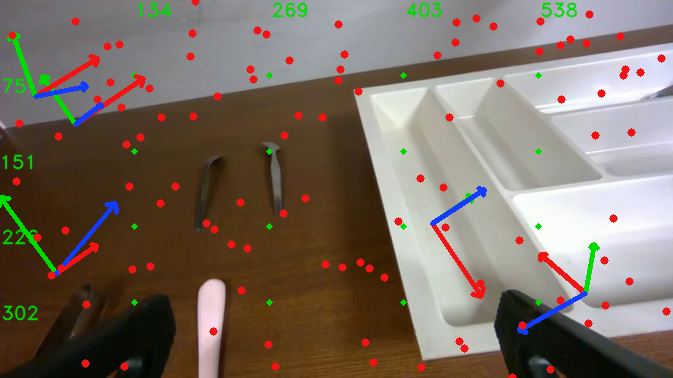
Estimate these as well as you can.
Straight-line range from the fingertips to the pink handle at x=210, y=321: 19.7 cm.
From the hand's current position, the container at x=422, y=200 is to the right.
